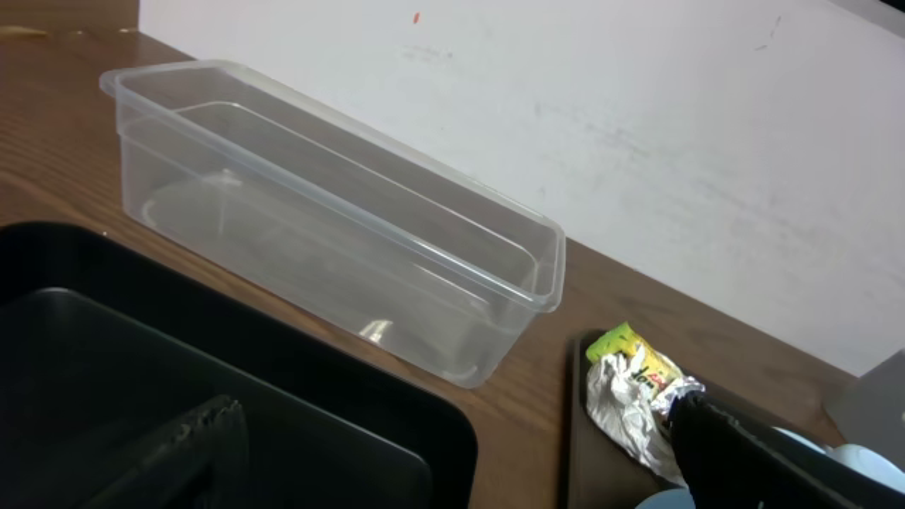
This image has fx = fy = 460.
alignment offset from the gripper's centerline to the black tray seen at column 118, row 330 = Left by 0.186 m, down by 0.075 m.
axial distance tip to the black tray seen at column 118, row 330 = 0.136 m.
